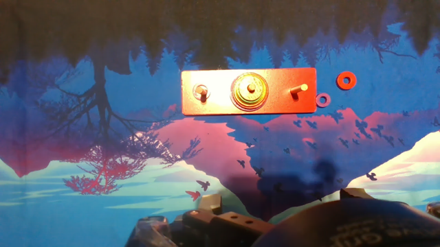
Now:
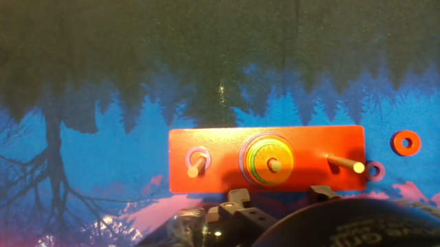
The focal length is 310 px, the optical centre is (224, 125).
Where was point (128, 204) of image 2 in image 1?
[153, 123]
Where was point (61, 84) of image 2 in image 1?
[104, 39]
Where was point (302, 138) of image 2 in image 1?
[273, 77]
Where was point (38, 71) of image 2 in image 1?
[87, 29]
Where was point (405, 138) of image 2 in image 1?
[346, 77]
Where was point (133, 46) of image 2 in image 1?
[155, 12]
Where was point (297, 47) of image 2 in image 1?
[271, 13]
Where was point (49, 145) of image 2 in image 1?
[96, 82]
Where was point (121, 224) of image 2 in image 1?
[148, 137]
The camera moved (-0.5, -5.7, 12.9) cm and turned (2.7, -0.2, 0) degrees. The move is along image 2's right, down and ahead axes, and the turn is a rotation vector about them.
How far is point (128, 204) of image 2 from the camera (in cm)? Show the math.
In image 1: (153, 123)
Lens distortion: small
Corrected for the turn = (153, 123) rotated by (-2.7, 0.2, 0) degrees = (154, 138)
Disparity in y = 138 - 204 = -66 px
Pixels from centre = 138 - 125 = 13 px
Depth = (focal length * move down - pixels from centre * move ahead) / disparity = (310 * (-5.7) - 13 * 12.9) / (-66) = (-1767 - 167.7) / (-66) = -1934.7 / (-66) = 29.3 cm
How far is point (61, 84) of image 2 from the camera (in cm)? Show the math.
In image 1: (104, 39)
Lens distortion: small
Corrected for the turn = (104, 39) rotated by (-2.7, 0.2, 0) degrees = (107, 55)
Disparity in x = 107 - 61 = 46 px
Pixels from centre = 107 - 224 = -117 px
Depth = (focal length * move right - pixels from centre * move ahead) / disparity = (310 * (-0.5) - (-117) * 12.9) / 46 = (-155 - (-1509.3)) / 46 = 1354.3 / 46 = 29.4 cm
